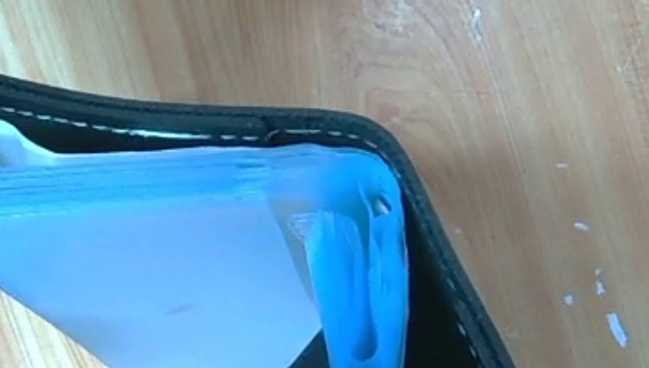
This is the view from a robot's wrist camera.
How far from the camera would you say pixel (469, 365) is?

10.7 cm

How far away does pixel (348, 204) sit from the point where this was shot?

10.8 cm

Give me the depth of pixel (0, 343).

22.8 cm

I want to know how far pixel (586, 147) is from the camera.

17.4 cm

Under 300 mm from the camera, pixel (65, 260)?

yes

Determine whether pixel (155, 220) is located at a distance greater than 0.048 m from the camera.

yes

